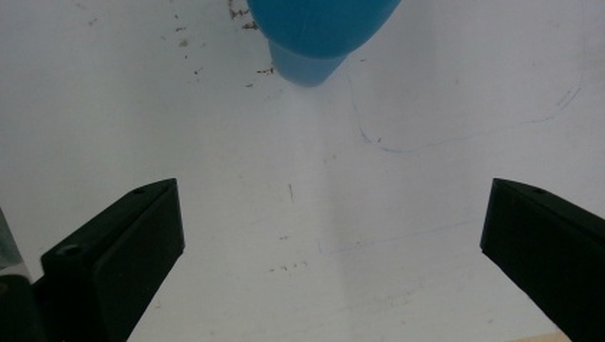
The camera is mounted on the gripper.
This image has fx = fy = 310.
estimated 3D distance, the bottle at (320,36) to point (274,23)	14mm
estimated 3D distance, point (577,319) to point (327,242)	199mm
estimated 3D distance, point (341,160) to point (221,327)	182mm
